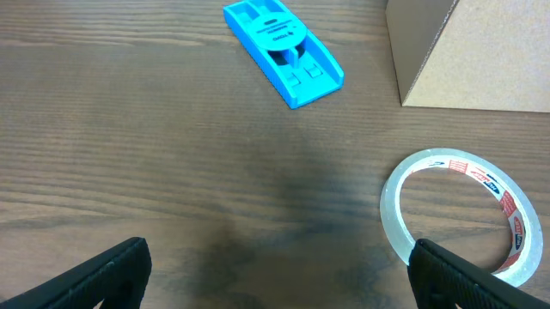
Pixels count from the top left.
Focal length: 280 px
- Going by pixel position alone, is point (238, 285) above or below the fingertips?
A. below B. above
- A
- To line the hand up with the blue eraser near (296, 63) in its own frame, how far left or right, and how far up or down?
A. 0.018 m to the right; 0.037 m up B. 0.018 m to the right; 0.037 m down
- A
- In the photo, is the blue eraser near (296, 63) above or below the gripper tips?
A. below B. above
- B
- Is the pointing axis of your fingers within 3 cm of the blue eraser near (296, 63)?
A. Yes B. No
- B
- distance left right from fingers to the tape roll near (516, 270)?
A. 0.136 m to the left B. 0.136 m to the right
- B
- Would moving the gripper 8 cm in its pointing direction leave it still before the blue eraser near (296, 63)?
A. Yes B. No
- A
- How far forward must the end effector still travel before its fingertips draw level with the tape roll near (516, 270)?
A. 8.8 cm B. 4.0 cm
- B
